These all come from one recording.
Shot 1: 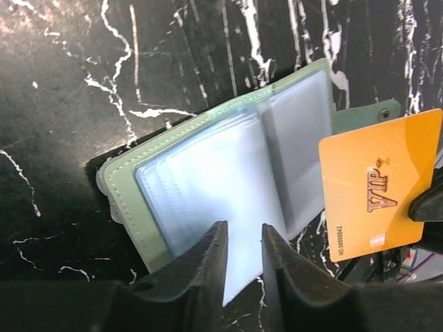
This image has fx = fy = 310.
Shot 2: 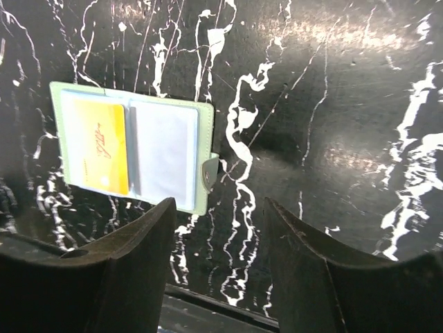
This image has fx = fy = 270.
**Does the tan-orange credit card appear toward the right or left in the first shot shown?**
right

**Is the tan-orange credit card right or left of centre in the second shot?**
left

